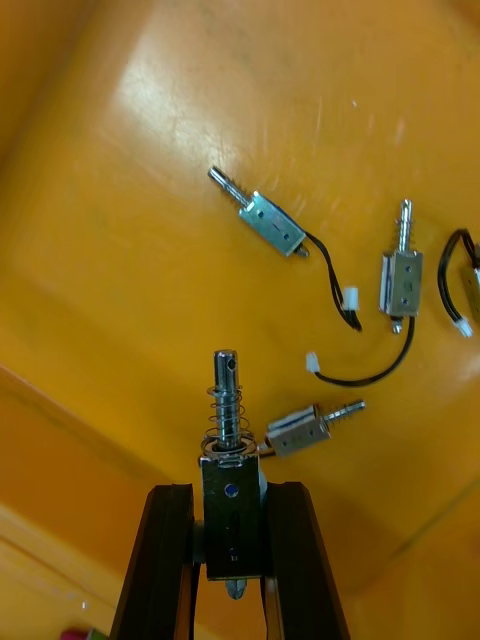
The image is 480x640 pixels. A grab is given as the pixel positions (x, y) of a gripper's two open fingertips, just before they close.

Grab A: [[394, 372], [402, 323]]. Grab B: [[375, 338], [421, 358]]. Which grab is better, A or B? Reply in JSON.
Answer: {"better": "B", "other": "slips"}

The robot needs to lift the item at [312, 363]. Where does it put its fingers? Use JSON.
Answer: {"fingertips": [[279, 345], [425, 368]]}

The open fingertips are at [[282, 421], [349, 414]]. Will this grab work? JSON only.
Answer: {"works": false, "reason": "too_narrow"}

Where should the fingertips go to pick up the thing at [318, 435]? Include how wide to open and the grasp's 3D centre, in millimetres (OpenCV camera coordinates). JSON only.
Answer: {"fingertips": [[301, 390], [329, 444]], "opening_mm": 36, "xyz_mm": [46, 58, 210]}

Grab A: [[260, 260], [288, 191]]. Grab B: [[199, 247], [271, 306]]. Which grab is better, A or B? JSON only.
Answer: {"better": "A", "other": "misses"}

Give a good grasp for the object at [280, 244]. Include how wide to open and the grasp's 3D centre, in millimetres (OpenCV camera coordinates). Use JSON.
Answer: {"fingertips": [[246, 253], [298, 193]], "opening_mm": 37, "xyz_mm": [20, -41, 187]}

